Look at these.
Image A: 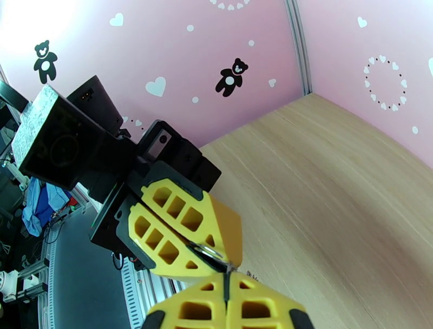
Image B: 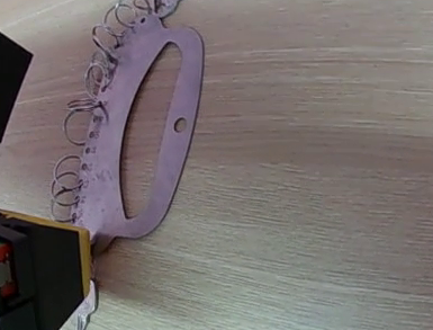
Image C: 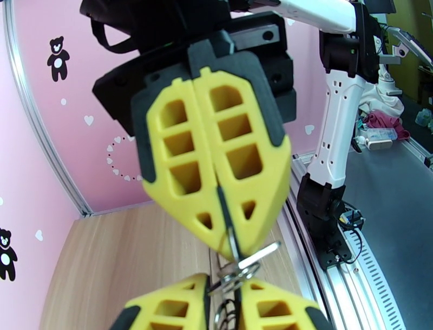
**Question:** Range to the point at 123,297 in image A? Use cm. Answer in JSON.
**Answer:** {"estimate_cm": 44.0}

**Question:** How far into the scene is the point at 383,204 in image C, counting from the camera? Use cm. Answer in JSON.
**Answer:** {"estimate_cm": 45.0}

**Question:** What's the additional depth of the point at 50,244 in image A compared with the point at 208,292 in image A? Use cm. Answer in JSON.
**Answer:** {"estimate_cm": 56.5}

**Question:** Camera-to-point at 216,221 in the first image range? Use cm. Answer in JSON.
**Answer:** {"estimate_cm": 10.8}

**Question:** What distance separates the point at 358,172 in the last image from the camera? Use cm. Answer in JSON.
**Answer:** {"estimate_cm": 56.7}

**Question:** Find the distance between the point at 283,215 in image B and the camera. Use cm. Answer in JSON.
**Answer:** {"estimate_cm": 20.0}

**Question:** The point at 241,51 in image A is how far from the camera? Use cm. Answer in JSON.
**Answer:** {"estimate_cm": 72.9}

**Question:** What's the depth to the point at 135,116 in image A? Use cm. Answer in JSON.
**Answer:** {"estimate_cm": 70.8}

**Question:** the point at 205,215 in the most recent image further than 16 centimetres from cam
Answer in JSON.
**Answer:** {"estimate": false}

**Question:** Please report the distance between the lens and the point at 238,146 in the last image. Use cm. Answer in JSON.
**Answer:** {"estimate_cm": 7.3}

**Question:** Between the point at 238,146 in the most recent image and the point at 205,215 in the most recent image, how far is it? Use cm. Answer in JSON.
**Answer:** {"estimate_cm": 2.4}

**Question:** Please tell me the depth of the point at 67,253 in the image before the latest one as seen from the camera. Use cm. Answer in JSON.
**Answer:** {"estimate_cm": 21.3}

